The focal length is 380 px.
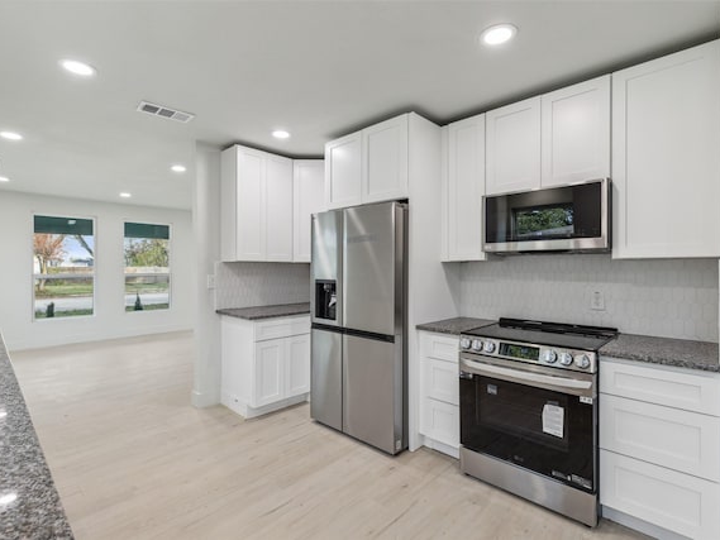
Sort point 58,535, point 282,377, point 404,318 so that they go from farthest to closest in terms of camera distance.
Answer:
point 282,377, point 404,318, point 58,535

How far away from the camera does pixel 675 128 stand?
6.51 ft

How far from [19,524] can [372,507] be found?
1.88 m

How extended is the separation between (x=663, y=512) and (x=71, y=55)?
3923 millimetres

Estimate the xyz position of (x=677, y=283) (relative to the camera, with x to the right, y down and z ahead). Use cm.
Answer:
(189, 8, 221)

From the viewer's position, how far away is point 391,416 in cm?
274

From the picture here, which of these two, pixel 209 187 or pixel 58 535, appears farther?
pixel 209 187

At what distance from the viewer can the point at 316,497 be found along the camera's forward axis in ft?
7.45

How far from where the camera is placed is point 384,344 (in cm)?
279

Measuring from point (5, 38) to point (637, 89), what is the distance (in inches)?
134

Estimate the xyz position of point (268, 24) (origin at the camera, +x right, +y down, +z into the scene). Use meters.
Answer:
(-0.45, -1.22, 1.90)

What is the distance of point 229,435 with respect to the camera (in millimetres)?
3122

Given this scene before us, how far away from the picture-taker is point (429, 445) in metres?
2.86

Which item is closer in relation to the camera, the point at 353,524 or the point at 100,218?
the point at 353,524

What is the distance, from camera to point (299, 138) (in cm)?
353

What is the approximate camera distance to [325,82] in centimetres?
248

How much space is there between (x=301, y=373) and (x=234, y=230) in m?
1.54

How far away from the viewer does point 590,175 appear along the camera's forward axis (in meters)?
2.26

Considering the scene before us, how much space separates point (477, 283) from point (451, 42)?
1810 millimetres

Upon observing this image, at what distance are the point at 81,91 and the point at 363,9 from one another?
6.86 feet

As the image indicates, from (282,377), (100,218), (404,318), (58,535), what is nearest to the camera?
(58,535)

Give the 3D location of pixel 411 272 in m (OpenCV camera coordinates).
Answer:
(0.38, 0.02, 2.77)

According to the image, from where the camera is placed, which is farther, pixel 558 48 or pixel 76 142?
pixel 76 142
